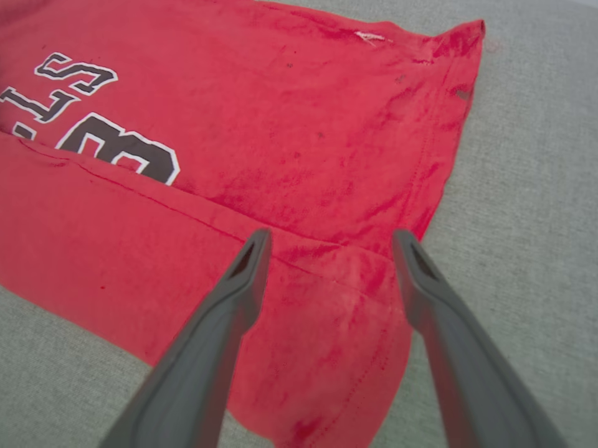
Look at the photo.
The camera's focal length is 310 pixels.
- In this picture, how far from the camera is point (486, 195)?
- 15.5 centimeters.
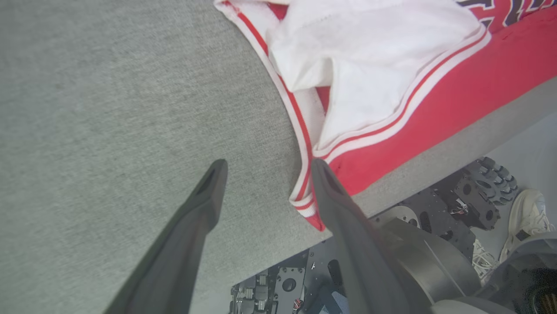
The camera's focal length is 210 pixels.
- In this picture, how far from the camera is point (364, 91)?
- 12.7 centimeters.
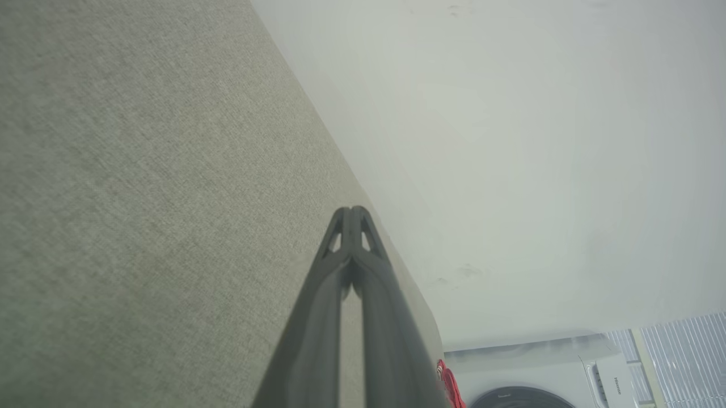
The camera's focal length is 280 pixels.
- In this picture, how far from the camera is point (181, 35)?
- 20.3 centimeters.
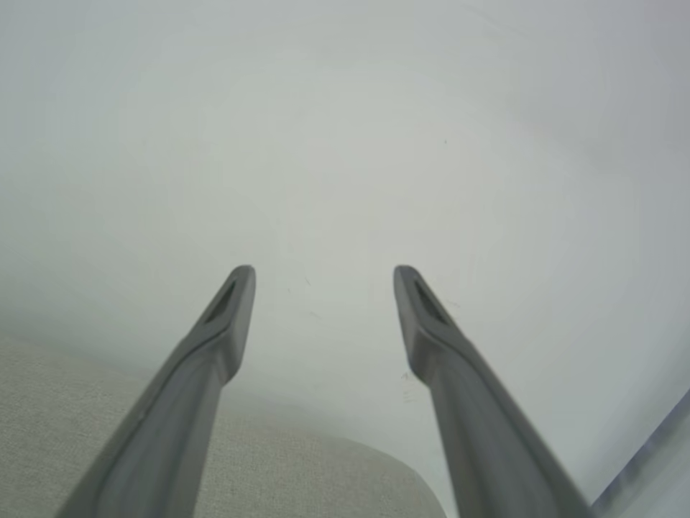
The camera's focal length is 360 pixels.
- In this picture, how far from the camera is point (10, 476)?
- 23.5 centimeters.
